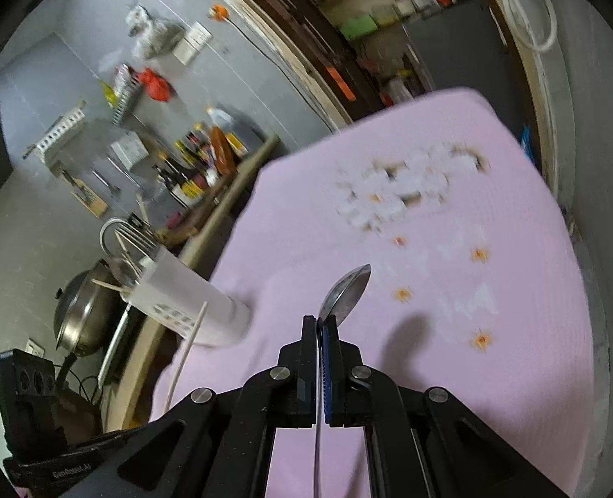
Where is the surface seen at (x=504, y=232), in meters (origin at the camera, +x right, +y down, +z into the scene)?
(0.144, -0.013, 0.142)

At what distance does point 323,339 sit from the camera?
0.101m

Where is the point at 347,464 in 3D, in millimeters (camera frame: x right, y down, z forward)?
(25, 136, 114)

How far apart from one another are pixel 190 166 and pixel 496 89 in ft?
4.483

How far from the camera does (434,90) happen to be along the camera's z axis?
2.988ft

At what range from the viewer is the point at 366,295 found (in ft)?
0.638

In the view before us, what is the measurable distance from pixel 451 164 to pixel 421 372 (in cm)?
20.9

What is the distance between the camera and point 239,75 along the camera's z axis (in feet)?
2.256

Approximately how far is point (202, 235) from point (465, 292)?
595 mm

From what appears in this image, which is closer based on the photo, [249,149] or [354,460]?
[354,460]

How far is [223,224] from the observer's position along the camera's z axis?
25.98 inches

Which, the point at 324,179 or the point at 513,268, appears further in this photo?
the point at 324,179

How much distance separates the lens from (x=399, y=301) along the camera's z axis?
0.567 ft

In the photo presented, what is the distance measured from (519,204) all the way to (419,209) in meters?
0.097

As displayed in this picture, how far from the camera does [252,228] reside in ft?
1.378

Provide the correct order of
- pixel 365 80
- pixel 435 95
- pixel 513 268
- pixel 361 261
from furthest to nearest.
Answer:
pixel 365 80, pixel 435 95, pixel 361 261, pixel 513 268

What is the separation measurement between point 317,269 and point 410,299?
0.355ft

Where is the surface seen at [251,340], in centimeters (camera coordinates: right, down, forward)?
(-5.9, 9.7, 25.0)

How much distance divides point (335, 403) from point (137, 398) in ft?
1.727

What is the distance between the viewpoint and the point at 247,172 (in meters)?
0.738

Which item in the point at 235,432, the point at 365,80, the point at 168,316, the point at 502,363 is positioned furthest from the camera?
the point at 365,80

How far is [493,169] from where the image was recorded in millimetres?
184

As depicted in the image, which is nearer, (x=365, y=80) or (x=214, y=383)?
(x=214, y=383)
